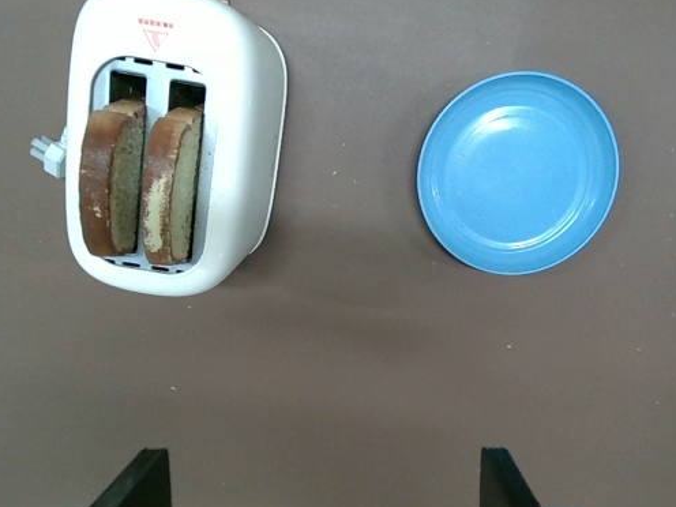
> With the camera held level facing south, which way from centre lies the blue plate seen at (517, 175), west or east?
West
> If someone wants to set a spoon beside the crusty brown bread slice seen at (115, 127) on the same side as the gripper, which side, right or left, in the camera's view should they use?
Right
